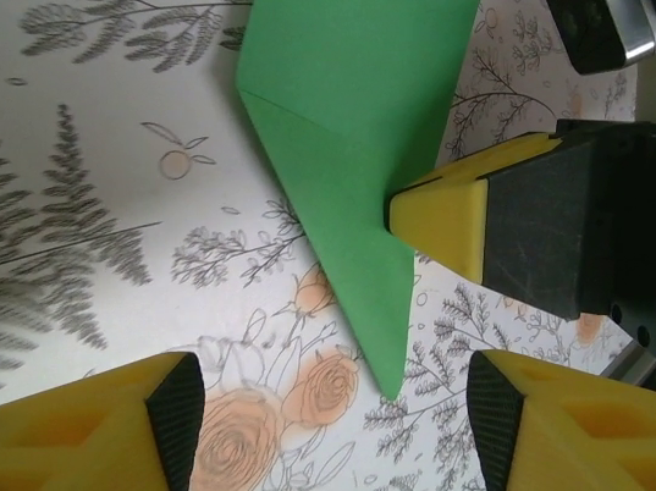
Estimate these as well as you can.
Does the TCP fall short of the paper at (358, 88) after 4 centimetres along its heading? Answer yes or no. yes
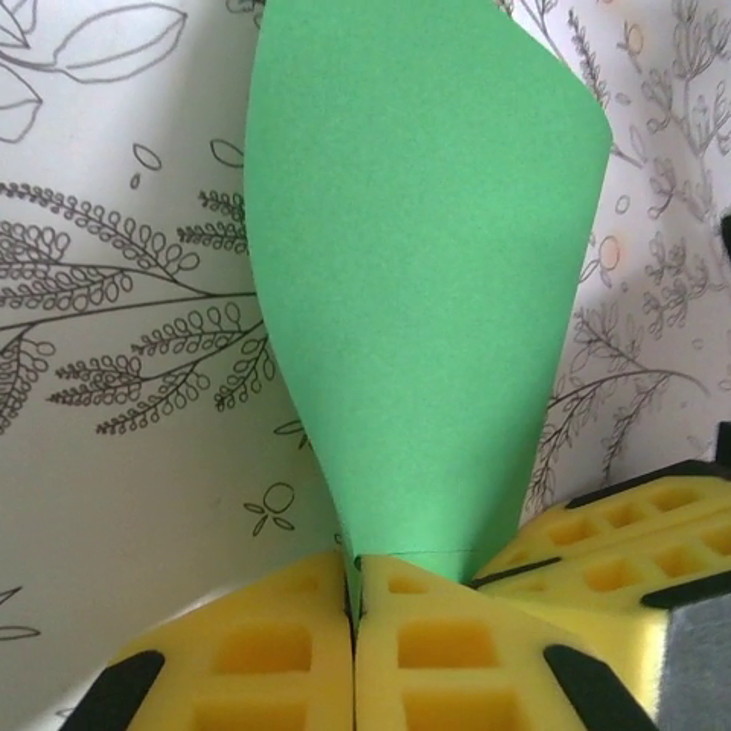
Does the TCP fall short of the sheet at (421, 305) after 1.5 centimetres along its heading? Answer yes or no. yes
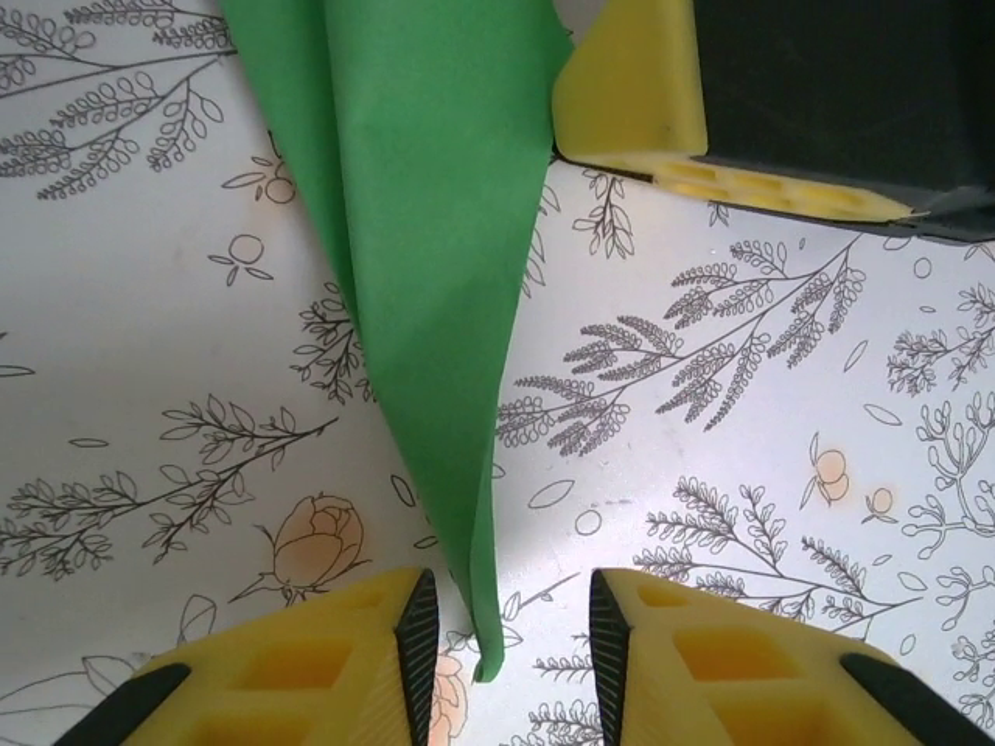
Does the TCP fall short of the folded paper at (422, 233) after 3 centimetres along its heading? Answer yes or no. yes
